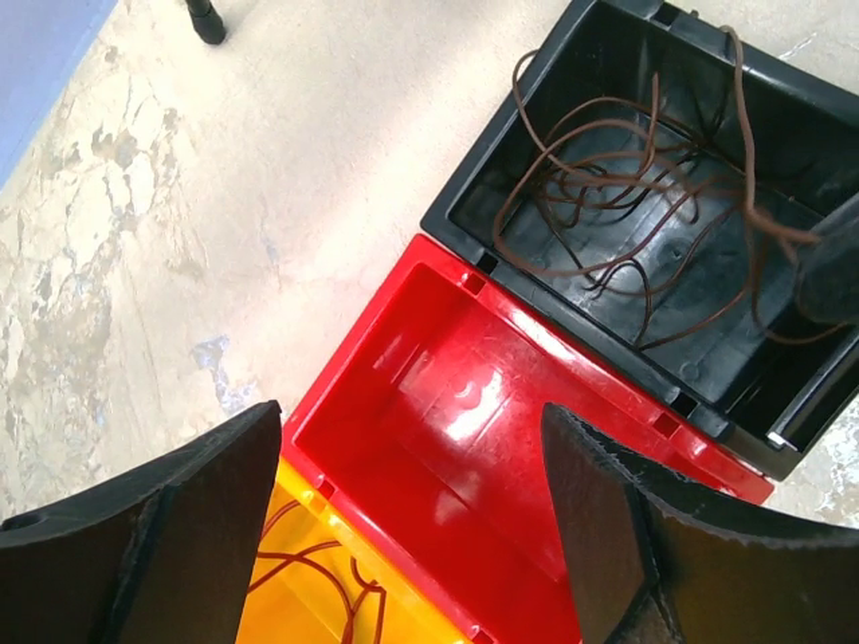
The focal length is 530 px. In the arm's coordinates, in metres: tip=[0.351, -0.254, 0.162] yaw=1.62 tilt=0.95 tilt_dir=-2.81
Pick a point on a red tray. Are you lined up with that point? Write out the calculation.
Red tray: pixel (416, 428)
Going straight down, the gripper lands at: (514, 387)
Offset right in the image ≈ -0.056 m
Offset up in the image ≈ -0.025 m
Image right, in the arm's axes = (cos(yaw), sin(yaw)) = (cos(1.62), sin(1.62)) = (-0.049, 0.999)
Image up, in the arm's axes = (-sin(yaw), cos(yaw)) = (-0.999, -0.049)
Move = offset right · image right + offset up · image up = -0.056 · (-0.049, 0.999) + (-0.025) · (-0.999, -0.049) = (0.028, -0.055) m
New position = tip + move = (0.351, -0.254) + (0.028, -0.055) = (0.379, -0.309) m
Length of the move = √(0.028² + (-0.055)²) = 0.062 m
Lined up (within 0.02 m)? 0.062 ≥ 0.02, so no
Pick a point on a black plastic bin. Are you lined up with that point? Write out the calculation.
Black plastic bin: pixel (765, 396)
Going straight down, the gripper lands at: (514, 387)
Offset right in the image ≈ 0.115 m
Offset up in the image ≈ -0.001 m
Image right, in the arm's axes = (cos(yaw), sin(yaw)) = (cos(1.62), sin(1.62)) = (-0.049, 0.999)
Image up, in the arm's axes = (-sin(yaw), cos(yaw)) = (-0.999, -0.049)
Move = offset right · image right + offset up · image up = 0.115 · (-0.049, 0.999) + (-0.001) · (-0.999, -0.049) = (-0.005, 0.115) m
New position = tip + move = (0.351, -0.254) + (-0.005, 0.115) = (0.346, -0.139) m
Length of the move = √((-0.005)² + 0.115²) = 0.115 m
Lined up (within 0.02 m)? 0.115 ≥ 0.02, so no
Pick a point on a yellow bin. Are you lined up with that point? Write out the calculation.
Yellow bin: pixel (297, 607)
Going straight down, the gripper lands at: (514, 387)
Offset right in the image ≈ -0.128 m
Offset up in the image ≈ -0.134 m
Image right, in the arm's axes = (cos(yaw), sin(yaw)) = (cos(1.62), sin(1.62)) = (-0.049, 0.999)
Image up, in the arm's axes = (-sin(yaw), cos(yaw)) = (-0.999, -0.049)
Move = offset right · image right + offset up · image up = -0.128 · (-0.049, 0.999) + (-0.134) · (-0.999, -0.049) = (0.140, -0.121) m
New position = tip + move = (0.351, -0.254) + (0.140, -0.121) = (0.491, -0.375) m
Length of the move = √(0.140² + (-0.121)²) = 0.185 m
Lined up (within 0.02 m)? 0.185 ≥ 0.02, so no
